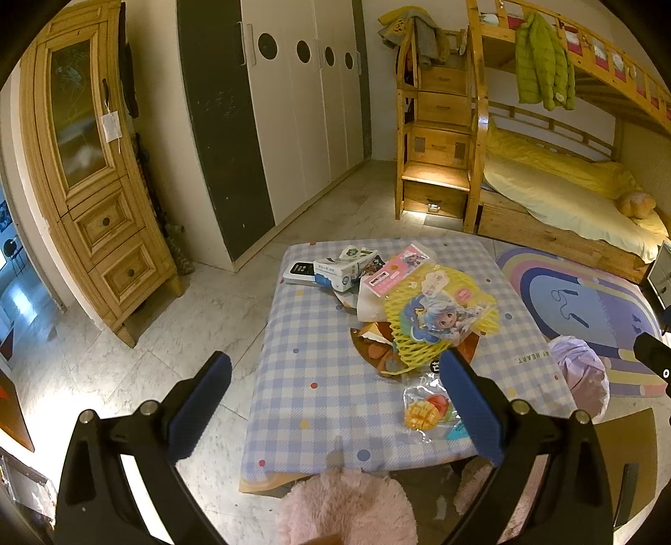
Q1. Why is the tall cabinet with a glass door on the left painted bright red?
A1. It isn't red; it's light brown wood.

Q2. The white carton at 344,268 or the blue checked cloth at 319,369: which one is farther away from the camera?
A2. the white carton

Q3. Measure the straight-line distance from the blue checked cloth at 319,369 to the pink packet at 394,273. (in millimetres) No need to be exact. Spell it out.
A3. one hundred sixty-five millimetres

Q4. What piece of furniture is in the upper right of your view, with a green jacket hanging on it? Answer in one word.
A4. Bed

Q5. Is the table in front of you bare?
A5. No, there are things on it.

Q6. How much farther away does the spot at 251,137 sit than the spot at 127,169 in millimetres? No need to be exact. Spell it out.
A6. three hundred seventy-four millimetres

